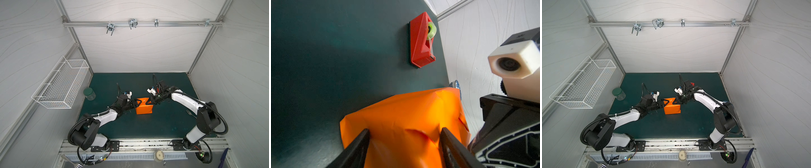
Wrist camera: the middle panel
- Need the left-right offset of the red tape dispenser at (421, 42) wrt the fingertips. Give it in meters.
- 0.059 meters right
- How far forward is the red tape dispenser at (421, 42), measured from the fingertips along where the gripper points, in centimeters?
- ~24.7 centimeters
